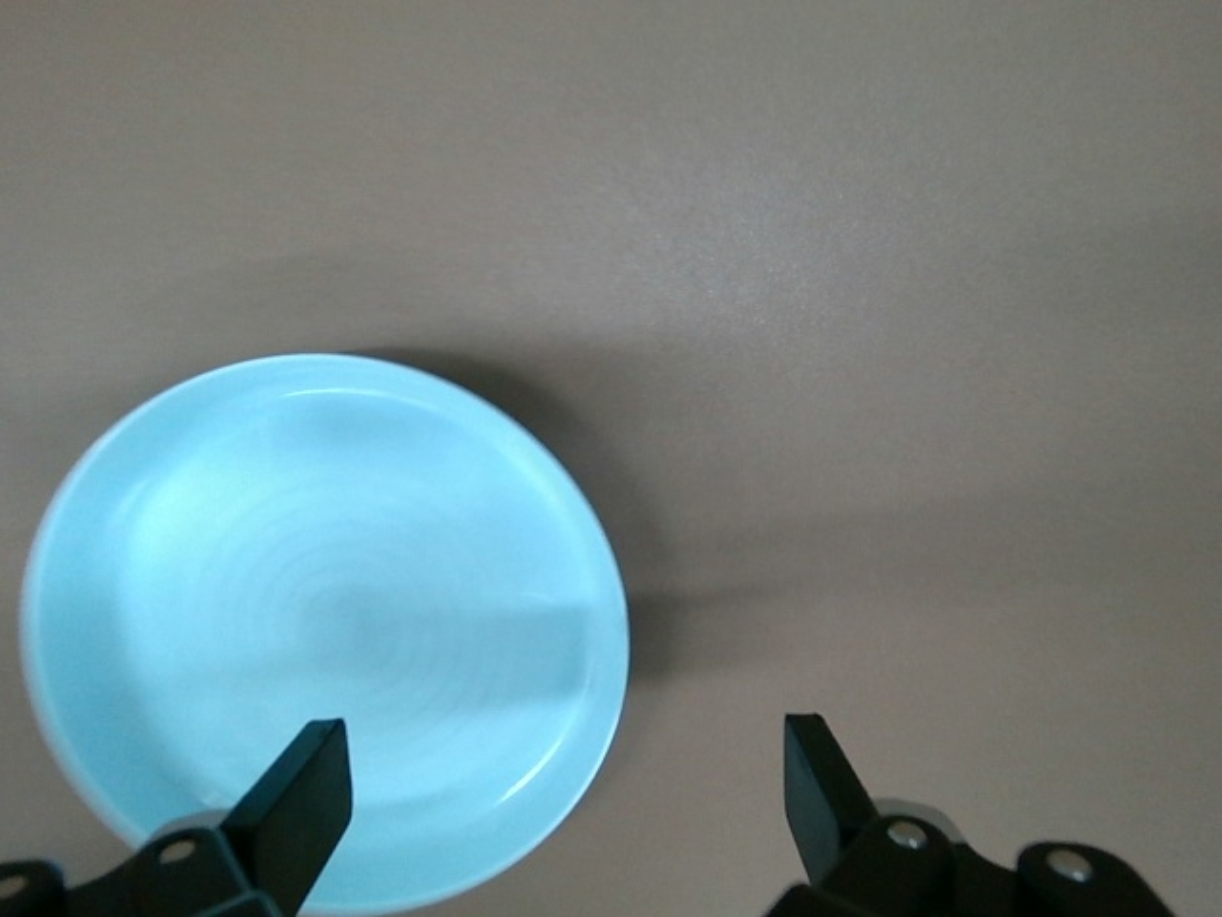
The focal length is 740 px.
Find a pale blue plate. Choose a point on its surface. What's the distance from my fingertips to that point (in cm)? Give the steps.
Where the fingertips would meet: at (567, 730), depth ≈ 16.4 cm
Pale blue plate: at (323, 612), depth ≈ 25.3 cm
Ahead = object depth - fingertip depth = 25.3 - 16.4 = 8.9 cm
Right of the fingertips ≈ -8.9 cm
Down from the fingertips ≈ -0.8 cm
Distance = sqrt(ahead^2 + right^2 + down^2) = sqrt(8.9^2 + (-8.9)^2 + (-0.8)^2) = 12.6 cm
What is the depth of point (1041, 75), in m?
0.234
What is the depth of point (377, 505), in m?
0.247
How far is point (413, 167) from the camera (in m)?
0.230
